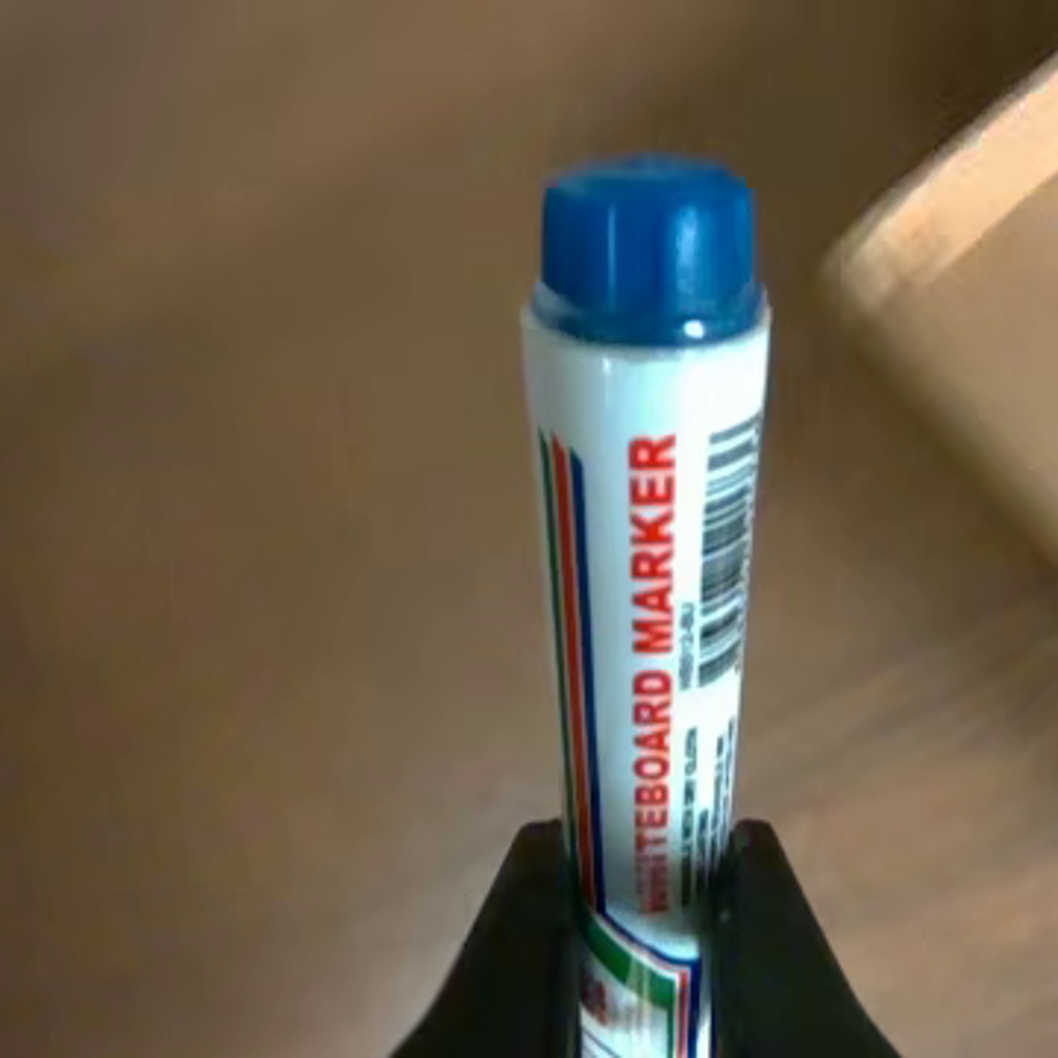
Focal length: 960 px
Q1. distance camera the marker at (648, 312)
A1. Approx. 5.8cm

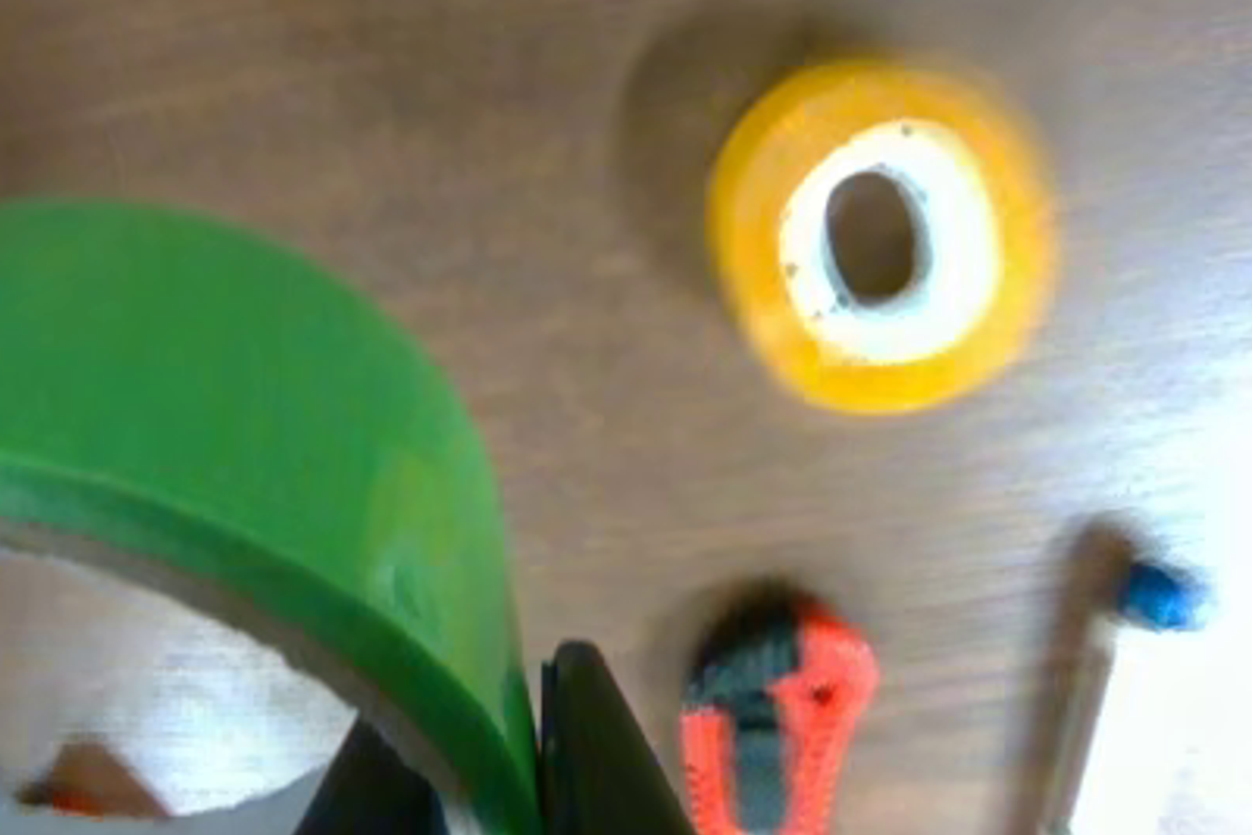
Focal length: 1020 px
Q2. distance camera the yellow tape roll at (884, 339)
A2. Approx. 17.2cm

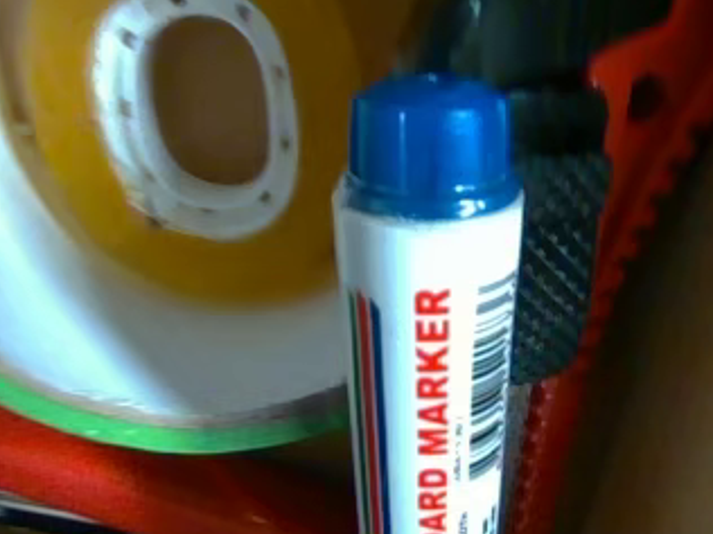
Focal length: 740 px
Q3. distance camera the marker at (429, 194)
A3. Approx. 5.6cm

